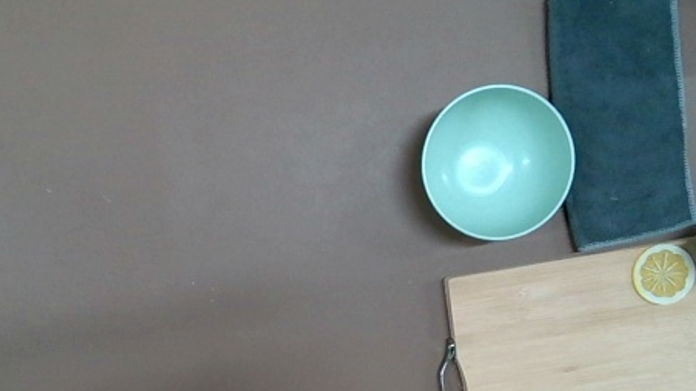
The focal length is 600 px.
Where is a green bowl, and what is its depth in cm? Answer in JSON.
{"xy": [498, 154], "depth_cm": 55.6}
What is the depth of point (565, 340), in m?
0.573
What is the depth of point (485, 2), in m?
0.553
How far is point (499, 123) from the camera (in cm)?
54.4
